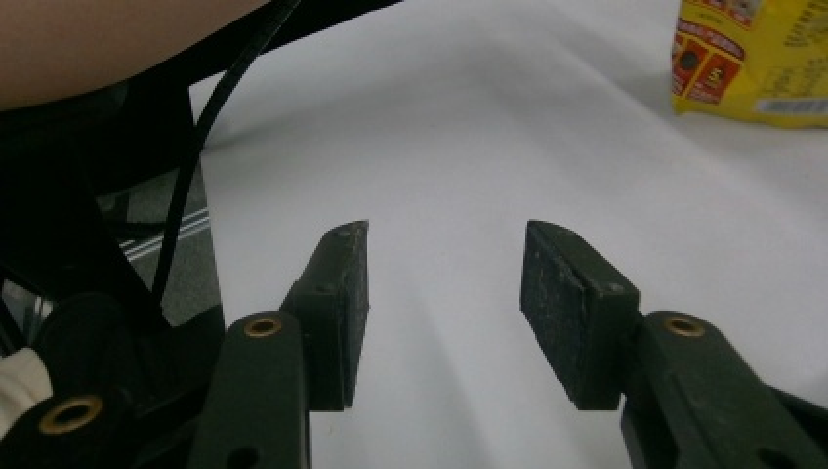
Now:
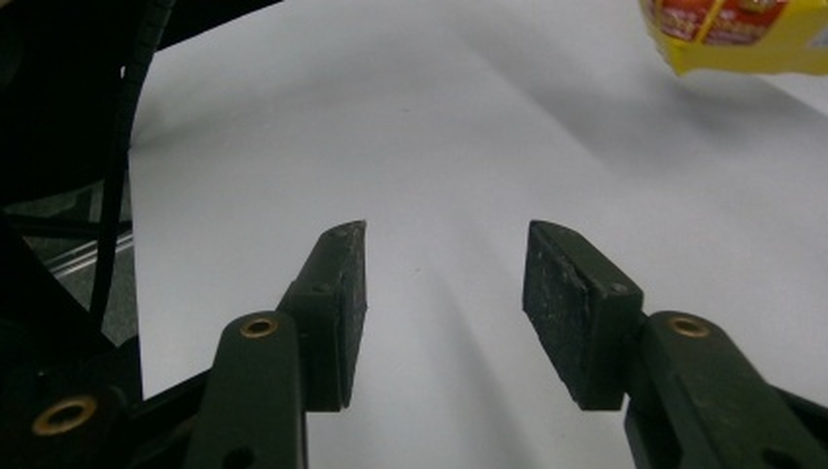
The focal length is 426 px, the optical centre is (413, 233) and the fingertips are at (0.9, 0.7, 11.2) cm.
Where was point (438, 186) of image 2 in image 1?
[451, 190]
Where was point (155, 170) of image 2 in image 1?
[222, 170]
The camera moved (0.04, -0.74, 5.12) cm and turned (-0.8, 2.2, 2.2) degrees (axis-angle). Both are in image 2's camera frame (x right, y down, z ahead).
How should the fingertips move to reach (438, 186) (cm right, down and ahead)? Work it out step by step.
In image 1: (451, 190)
Lens distortion: small
Without the rotation = (451, 190) rotated by (0.8, -2.2, -2.2) degrees = (433, 183)
Shift in x = 433 - 438 = -5 px, too small to triangulate
Depth ≈ 20.2 cm
Right of the camera = (x - centre x) * depth / focal length = (438 - 413) * 20.2 / 426 = 1.2 cm
Down from the camera = (y - centre y) * depth / focal length = (186 - 233) * 20.2 / 426 = -2.2 cm
Offset = (right, down, depth) - fingertips = (1.2, -2.2, 20.2) - (0.9, 0.7, 11.2) = (0.3, -2.9, 9.0) cm
If I closed now, would that point be between the fingertips? no
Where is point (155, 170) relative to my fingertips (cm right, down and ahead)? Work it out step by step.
In image 1: (222, 170)
Lens distortion: small
Without the rotation = (222, 170) rotated by (0.8, -2.2, -2.2) degrees = (199, 171)
Shift in x = 199 - 155 = 44 px
Pixels from centre = 199 - 413 = -214 px
Depth = (focal length * move right - pixels from centre * move ahead) / shift = (426 * 0.04 - (-214) * 5.12) / 44 = (17.04 - (-1095.68)) / 44 = 1112.72 / 44 = 25.3 cm
Right of the camera ≈ -15.5 cm
Down from the camera ≈ -3.8 cm
Offset = (right, down, depth) - fingertips = (-15.5, -3.8, 25.3) - (0.9, 0.7, 11.2) = (-16.4, -4.5, 14.1) cm
If I closed now, would that point be between the fingertips? no
